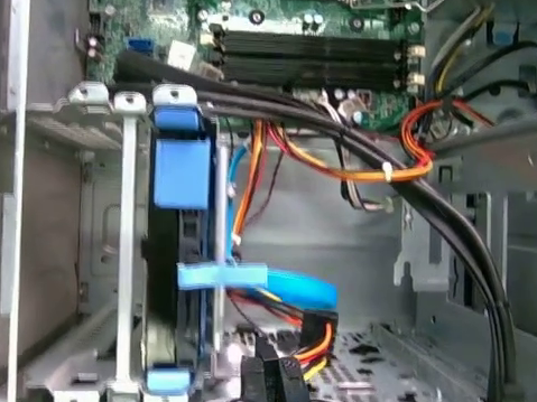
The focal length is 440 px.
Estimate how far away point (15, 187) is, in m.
0.165
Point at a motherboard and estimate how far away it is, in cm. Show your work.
Position in the image: (293, 8)
Opposite edges: (89, 10), (422, 30)
Size in pixels = √((422 - 89)² + (30 - 10)²) = 334 px
Actual size ≈ 24.3 cm
Distance from the camera = focal length · actual size / size in pixels = 440 · 24.3 / 334 = 32.0 cm
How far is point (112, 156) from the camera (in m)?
0.328
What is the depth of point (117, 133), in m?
0.239
